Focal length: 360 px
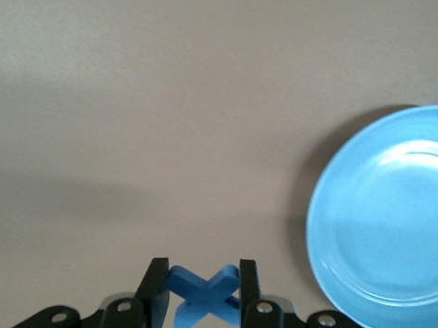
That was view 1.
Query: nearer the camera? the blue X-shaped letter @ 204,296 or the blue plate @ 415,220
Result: blue X-shaped letter
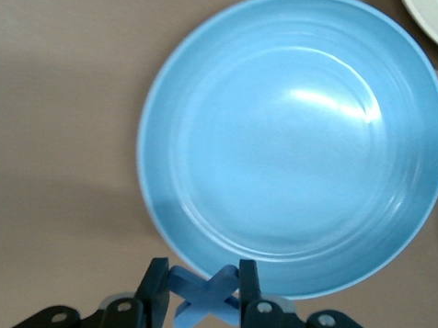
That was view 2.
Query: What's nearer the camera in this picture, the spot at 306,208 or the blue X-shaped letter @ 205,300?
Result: blue X-shaped letter @ 205,300
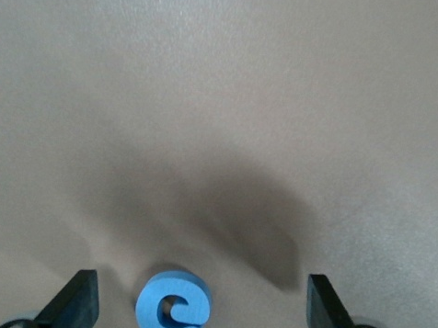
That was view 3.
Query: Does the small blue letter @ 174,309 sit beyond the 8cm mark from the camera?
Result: yes
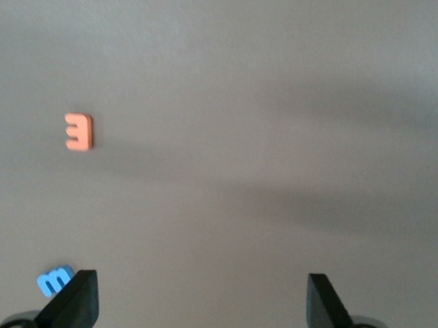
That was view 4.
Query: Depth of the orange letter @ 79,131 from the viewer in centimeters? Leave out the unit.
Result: 31.3
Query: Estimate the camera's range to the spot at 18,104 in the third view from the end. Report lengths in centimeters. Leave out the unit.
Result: 23.2
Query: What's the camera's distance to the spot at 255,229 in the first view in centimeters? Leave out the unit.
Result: 31.0
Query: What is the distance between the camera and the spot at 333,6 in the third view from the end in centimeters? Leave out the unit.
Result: 20.6
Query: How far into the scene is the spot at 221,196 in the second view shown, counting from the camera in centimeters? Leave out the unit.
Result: 24.6
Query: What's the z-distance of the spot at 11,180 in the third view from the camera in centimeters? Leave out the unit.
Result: 15.4
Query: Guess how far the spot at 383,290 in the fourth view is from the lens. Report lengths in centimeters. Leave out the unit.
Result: 32.9
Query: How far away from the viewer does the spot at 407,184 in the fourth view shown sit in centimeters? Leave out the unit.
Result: 29.9
